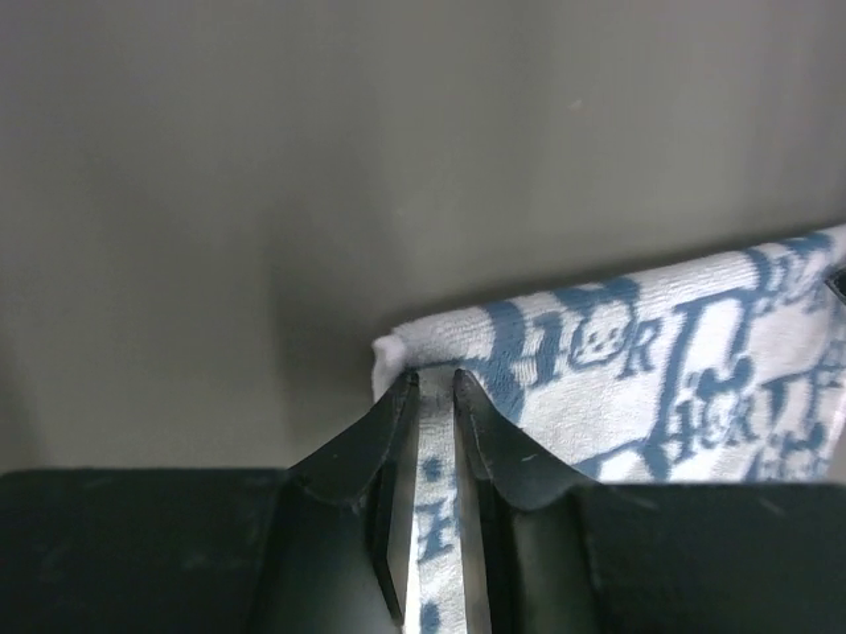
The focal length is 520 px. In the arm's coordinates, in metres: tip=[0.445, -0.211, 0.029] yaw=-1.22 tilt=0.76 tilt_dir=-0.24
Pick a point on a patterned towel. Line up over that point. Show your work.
Patterned towel: at (694, 370)
Spot straight below the gripper: (433, 384)
Error right in the picture: about 0.115 m
Error up in the picture: about -0.017 m (measured parallel to the ground, though from here the point appears above the landing spot)
Picture right, in the arm's axes = (cos(yaw), sin(yaw)) = (cos(-1.22), sin(-1.22)) = (0.344, -0.939)
Picture up, in the arm's axes = (-sin(yaw), cos(yaw)) = (0.939, 0.344)
Move = error right * picture right + error up * picture up = 0.115 * (0.344, -0.939) + (-0.017) * (0.939, 0.344) = (0.024, -0.114) m
New position = tip + move = (0.445, -0.211) + (0.024, -0.114) = (0.469, -0.325) m
Length of the move = sqrt(0.024^2 + (-0.114)^2) = 0.116 m
Lined up already (within 0.02 m)? 0.116 >= 0.02, so no
